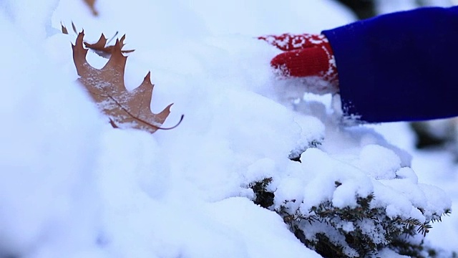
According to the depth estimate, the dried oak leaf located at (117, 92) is 86.2 cm from the camera.
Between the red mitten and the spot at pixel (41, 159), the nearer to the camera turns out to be the spot at pixel (41, 159).
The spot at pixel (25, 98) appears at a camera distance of 69.2 cm.
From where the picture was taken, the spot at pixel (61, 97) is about 72.1 cm away.
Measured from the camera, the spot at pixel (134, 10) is 125.8 cm away.
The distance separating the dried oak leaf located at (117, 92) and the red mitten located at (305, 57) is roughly 32.9 cm.
